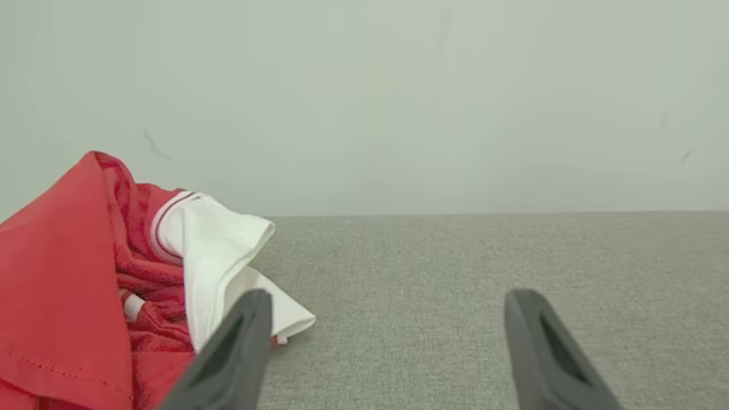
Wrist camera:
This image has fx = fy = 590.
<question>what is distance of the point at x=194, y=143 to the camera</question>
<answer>Approx. 631 mm.</answer>
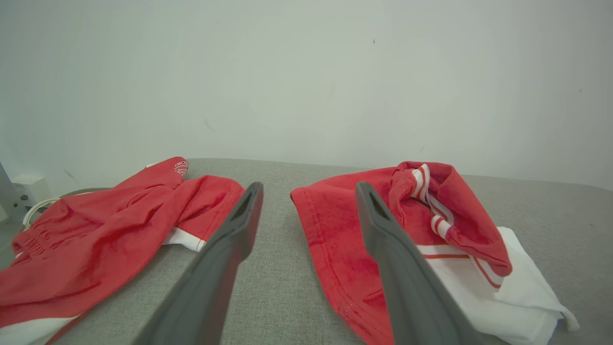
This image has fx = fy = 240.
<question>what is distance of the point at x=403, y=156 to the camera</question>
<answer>Approx. 625 mm.</answer>
